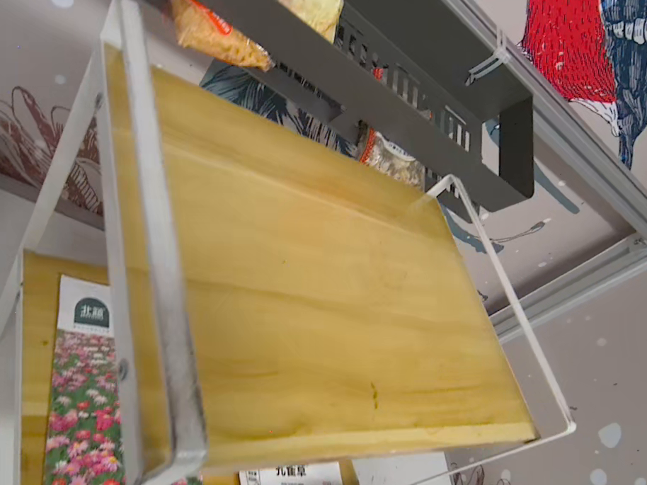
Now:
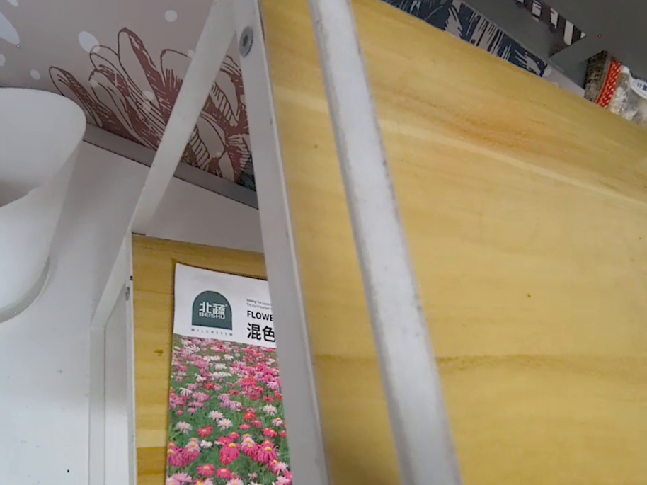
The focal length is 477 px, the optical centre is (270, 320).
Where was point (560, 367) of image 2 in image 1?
[284, 294]
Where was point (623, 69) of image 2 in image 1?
[377, 133]
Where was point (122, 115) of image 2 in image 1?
[14, 159]
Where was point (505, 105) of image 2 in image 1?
[270, 143]
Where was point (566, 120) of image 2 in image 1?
[321, 158]
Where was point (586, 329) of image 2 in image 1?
[310, 278]
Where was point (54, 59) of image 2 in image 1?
out of view
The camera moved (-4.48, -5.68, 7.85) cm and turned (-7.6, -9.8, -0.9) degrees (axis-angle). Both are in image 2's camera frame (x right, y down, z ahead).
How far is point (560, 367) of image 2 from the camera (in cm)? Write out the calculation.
Match in image 1: (284, 294)
Lens distortion: small
Corrected for the turn = (284, 294) rotated by (7.6, 9.8, 0.9) degrees = (369, 229)
Disparity in x = 369 − 560 = -191 px
Pixels from centre = 369 − 270 = 99 px
Depth = (focal length × move right − pixels from centre × move ahead) / disparity = (477 × (-4.48) − 99 × 7.85) / (-191) = (-2136.96 − 777.15) / (-191) = -2914.11 / (-191) = 15.3 cm
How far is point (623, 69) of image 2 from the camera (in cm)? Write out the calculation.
Match in image 1: (377, 133)
Lens distortion: small, but non-square pixels can throw off triangulation
Depth ≈ 26.5 cm
